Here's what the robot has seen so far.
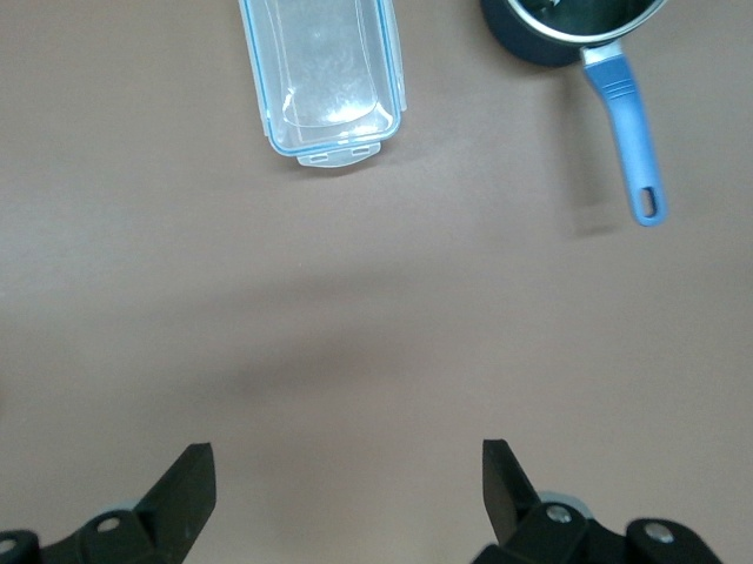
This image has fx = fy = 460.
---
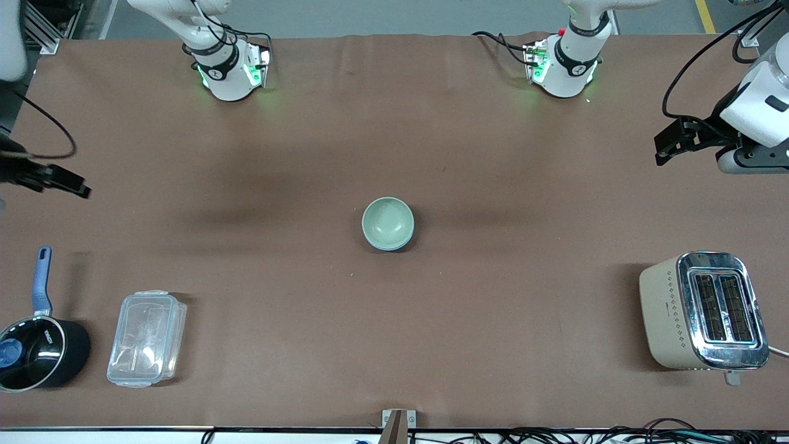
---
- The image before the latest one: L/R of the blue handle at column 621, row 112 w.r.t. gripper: Right
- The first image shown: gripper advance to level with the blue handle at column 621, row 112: 26.5 cm
